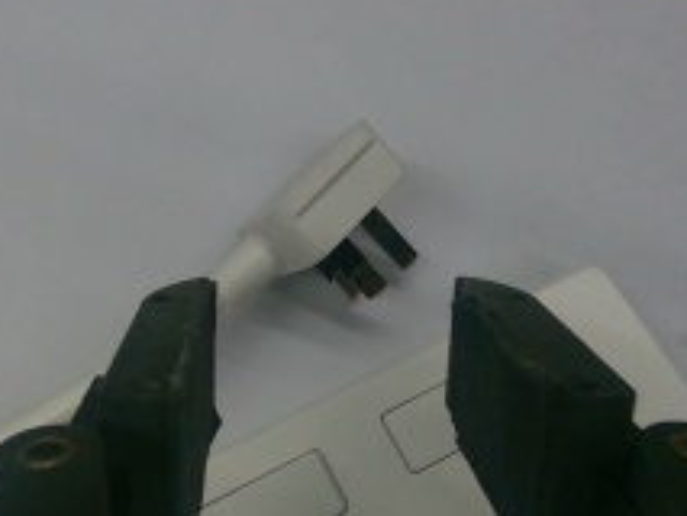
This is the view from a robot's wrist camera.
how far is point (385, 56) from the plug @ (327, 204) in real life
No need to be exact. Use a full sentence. The distance separating the plug @ (327, 204) and point (385, 56) is roughly 8 centimetres.
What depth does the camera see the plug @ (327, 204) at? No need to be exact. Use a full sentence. From where the picture was taken, the plug @ (327, 204) is about 15 centimetres away.
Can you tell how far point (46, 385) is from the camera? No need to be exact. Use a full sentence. Point (46, 385) is at a depth of 17 centimetres.
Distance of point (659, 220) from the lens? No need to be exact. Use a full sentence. Point (659, 220) is at a depth of 20 centimetres.
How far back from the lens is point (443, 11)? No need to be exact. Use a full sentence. Point (443, 11) lies at roughly 22 centimetres from the camera.
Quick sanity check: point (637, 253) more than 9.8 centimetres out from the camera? yes
